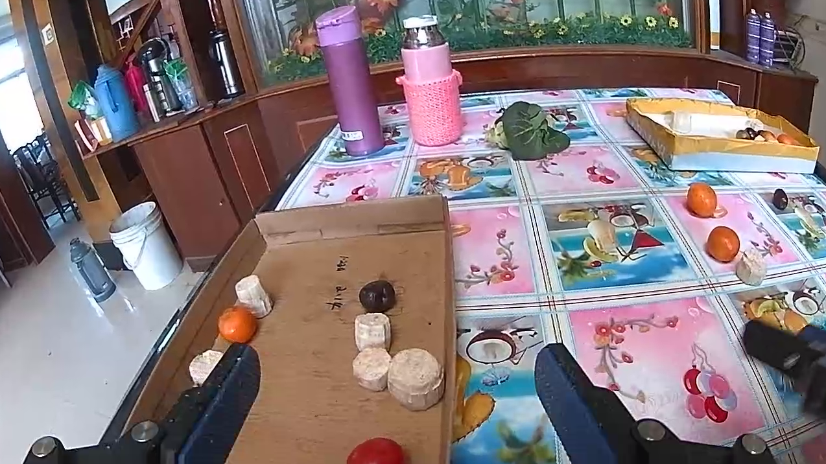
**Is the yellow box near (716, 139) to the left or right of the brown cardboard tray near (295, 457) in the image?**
right

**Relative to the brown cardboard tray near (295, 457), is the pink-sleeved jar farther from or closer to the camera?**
farther

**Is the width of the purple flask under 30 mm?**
no

